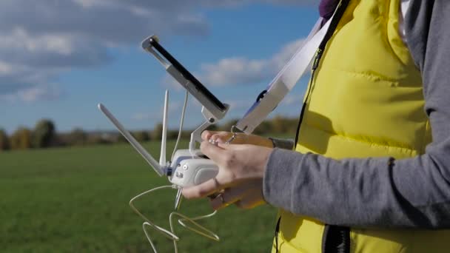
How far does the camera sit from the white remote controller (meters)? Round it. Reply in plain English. The white remote controller sits about 1.5 m away.
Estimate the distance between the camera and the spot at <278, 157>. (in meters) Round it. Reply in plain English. About 1.3 m.
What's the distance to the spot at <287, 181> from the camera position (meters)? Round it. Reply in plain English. It's about 1.3 m away.
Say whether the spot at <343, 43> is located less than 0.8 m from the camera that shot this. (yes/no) no
